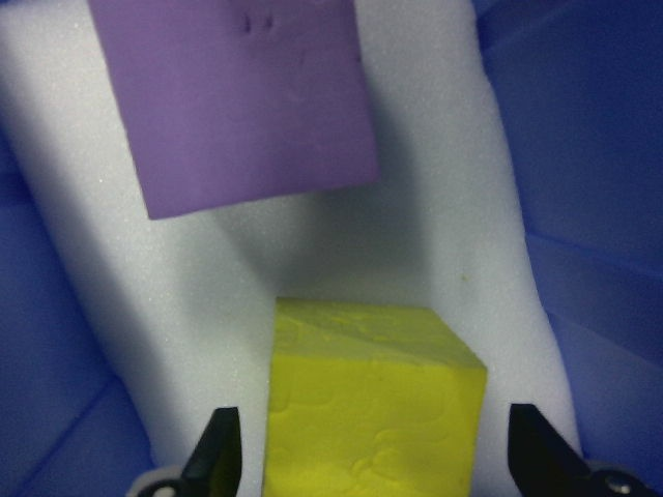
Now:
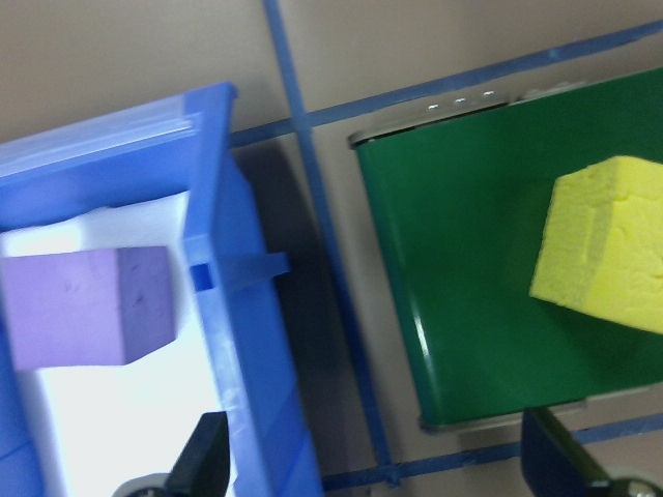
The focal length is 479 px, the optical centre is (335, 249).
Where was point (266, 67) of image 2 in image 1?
out of view
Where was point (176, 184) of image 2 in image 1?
out of view
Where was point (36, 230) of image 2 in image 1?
out of view
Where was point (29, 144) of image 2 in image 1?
out of view
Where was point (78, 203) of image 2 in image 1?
out of view
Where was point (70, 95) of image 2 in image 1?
out of view
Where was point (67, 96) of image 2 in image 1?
out of view
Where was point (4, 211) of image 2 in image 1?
out of view
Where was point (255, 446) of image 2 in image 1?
out of view
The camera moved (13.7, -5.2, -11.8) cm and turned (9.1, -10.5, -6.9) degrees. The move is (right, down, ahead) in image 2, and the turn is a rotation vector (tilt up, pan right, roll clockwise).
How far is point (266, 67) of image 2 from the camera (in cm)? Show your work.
Same point in image 1: out of view, so can't triangulate
Estimated depth ≈ 31.5 cm
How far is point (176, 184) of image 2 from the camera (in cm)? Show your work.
Same point in image 1: out of view, so can't triangulate
Estimated depth ≈ 29.1 cm
